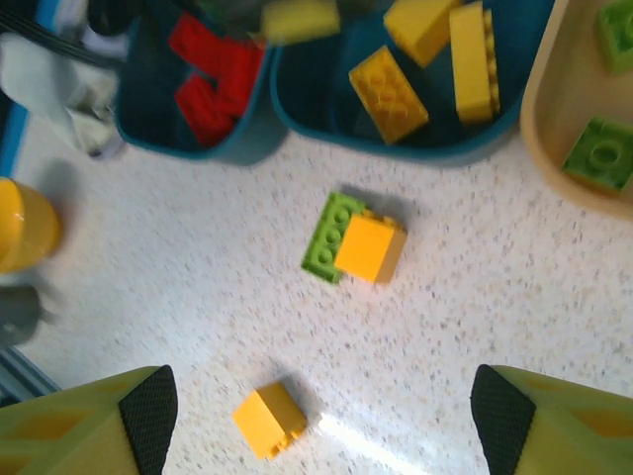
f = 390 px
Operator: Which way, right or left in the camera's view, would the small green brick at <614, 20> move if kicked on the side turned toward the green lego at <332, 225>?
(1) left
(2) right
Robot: 2
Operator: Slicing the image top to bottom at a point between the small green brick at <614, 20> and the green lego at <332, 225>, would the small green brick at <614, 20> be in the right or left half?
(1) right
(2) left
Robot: 1
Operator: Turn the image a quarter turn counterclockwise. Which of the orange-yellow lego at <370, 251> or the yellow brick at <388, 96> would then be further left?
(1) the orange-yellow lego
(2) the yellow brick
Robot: 2
